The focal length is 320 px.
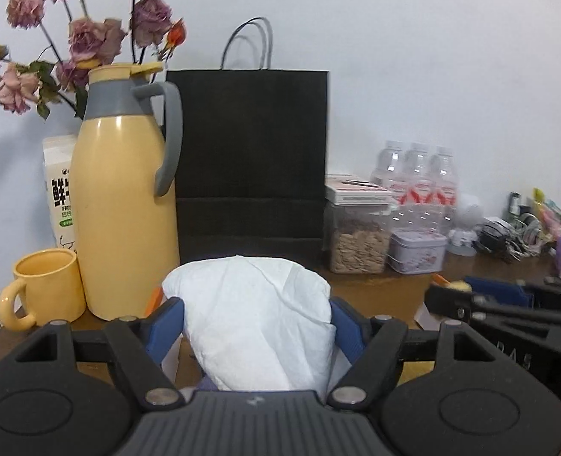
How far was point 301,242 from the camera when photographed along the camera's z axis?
20.14 inches

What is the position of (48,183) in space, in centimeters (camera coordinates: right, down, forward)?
(-32.5, -6.3, 36.3)

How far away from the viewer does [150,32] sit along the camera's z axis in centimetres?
33.3

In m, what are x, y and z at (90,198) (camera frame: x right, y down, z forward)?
(-0.211, -0.033, 0.310)

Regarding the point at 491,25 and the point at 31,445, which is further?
the point at 491,25

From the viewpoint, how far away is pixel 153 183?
33.4cm

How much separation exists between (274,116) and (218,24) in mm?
232

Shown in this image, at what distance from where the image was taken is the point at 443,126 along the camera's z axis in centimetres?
60.8

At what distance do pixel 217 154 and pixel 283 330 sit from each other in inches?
14.96

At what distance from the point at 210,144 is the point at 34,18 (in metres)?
0.363

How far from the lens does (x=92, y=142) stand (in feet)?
0.994

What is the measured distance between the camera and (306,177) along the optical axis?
19.08 inches

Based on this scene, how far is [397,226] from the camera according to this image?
597 mm

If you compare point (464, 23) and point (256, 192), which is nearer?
point (256, 192)

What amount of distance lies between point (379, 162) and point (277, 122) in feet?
0.828

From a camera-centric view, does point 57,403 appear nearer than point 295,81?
Yes

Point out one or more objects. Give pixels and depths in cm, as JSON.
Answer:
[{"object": "tin", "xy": [417, 252], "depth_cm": 52.8}, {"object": "crumpled white tissue wad", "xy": [254, 320], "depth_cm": 13.4}, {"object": "black paper bag", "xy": [249, 161], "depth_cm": 47.4}, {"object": "yellow mug", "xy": [44, 285], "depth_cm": 30.2}, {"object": "yellow thermos jug", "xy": [125, 212], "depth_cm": 32.3}, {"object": "milk carton", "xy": [59, 190], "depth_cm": 37.3}]

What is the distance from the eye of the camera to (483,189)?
0.667 metres
